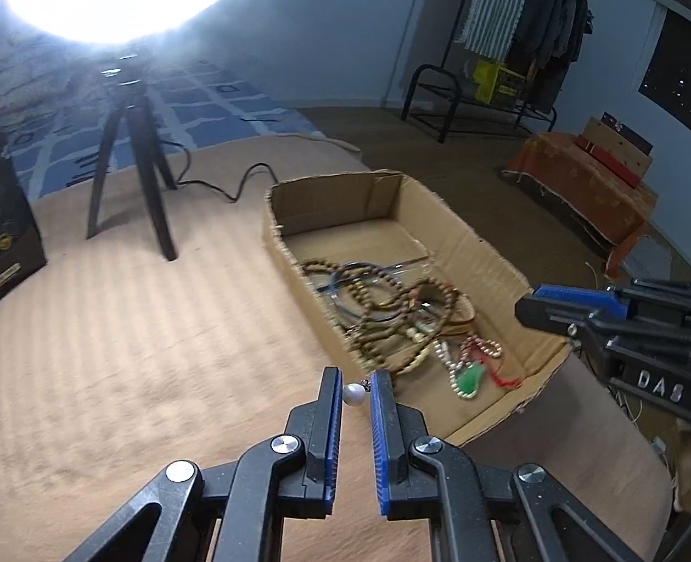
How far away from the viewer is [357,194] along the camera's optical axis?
0.358 meters

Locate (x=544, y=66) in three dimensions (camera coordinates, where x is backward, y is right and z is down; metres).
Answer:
(-1.530, 1.226, -1.355)

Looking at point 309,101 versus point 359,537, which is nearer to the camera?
point 359,537

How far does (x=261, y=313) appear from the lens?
10.95 inches

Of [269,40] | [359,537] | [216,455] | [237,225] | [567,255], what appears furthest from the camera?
[269,40]

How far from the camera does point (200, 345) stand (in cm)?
24.4

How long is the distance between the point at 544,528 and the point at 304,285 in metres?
0.203

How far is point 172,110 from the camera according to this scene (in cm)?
62.9

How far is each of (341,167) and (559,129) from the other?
9.321ft

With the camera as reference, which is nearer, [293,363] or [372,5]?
[293,363]

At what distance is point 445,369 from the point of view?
0.263m

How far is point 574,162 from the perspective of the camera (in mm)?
1187

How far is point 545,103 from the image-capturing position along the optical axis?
6.243ft

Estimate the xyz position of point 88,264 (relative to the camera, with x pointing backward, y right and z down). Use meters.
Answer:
(-0.276, -0.266, -0.020)

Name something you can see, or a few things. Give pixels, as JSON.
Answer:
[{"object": "pearl", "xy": [353, 394]}]

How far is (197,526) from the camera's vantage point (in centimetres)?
5.6

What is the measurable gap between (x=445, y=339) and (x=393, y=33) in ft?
6.650

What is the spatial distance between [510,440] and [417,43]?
7.340 ft
